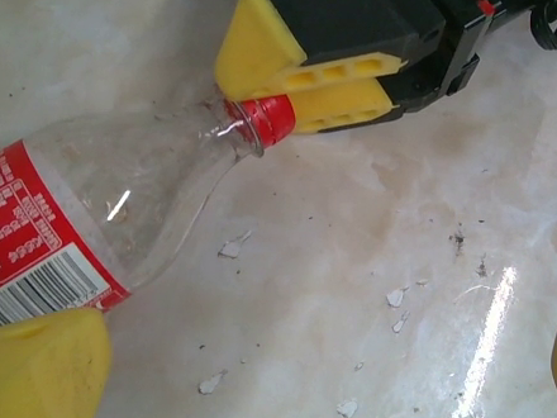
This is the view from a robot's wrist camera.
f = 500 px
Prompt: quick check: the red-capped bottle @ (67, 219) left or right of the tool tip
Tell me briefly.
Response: Going by the photo, left.

